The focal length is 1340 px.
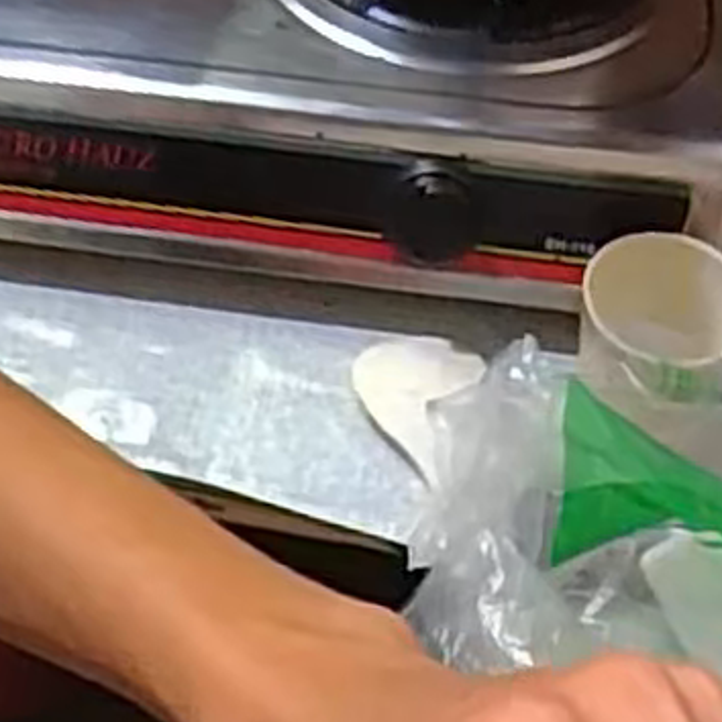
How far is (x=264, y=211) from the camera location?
0.688 metres

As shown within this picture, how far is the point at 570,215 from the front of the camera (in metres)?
0.672

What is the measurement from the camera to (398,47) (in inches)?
27.76

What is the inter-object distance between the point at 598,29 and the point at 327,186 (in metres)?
0.177

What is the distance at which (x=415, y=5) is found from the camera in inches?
28.78

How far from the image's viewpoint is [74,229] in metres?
0.702

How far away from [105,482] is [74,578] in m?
0.033

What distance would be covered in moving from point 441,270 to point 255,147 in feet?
0.377

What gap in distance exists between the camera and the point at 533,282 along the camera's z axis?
0.691 meters

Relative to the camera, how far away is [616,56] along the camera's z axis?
27.84 inches

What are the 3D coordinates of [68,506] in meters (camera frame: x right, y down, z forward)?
(-0.079, 0.039, 0.362)

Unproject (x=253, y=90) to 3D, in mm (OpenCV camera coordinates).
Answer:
(-56, -141, 682)

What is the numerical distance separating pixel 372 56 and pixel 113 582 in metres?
0.426

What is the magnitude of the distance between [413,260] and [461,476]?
0.461 feet

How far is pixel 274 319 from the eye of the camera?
722mm

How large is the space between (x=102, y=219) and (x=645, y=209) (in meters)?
0.278

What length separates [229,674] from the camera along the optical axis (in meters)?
0.303

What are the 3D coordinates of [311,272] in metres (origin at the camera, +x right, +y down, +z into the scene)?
(-0.027, -0.047, 0.704)
